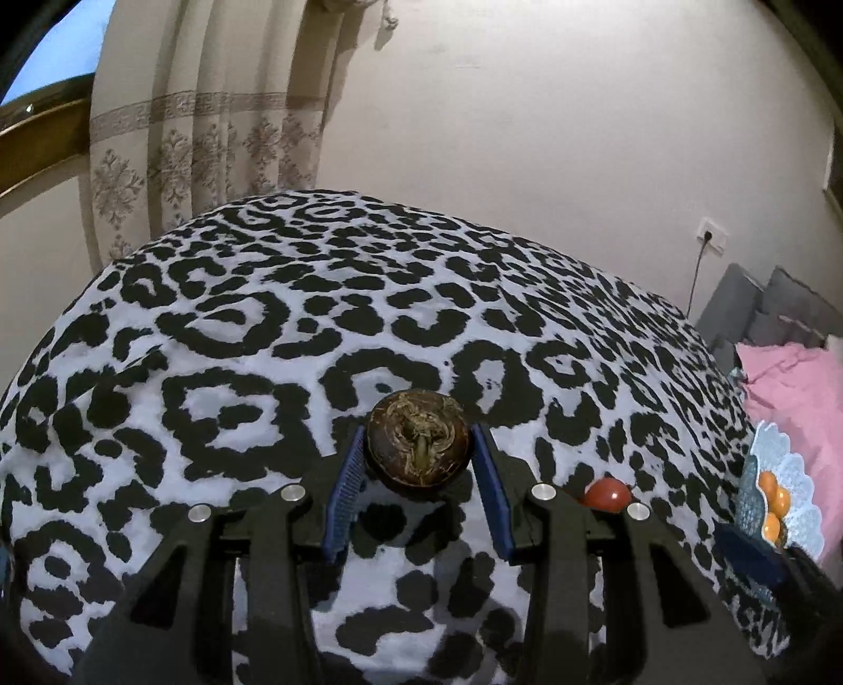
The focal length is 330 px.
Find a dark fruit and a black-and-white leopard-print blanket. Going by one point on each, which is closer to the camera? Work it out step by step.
Dark fruit: pixel (417, 431), depth ≈ 10.6 cm
Black-and-white leopard-print blanket: pixel (221, 358), depth ≈ 17.1 cm
Compare the depths: 10.6 < 17.1
Closer: dark fruit
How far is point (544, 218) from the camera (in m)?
0.991
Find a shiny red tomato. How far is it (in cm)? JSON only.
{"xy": [607, 496], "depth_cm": 14.1}
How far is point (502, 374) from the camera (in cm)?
21.5
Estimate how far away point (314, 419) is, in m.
0.163
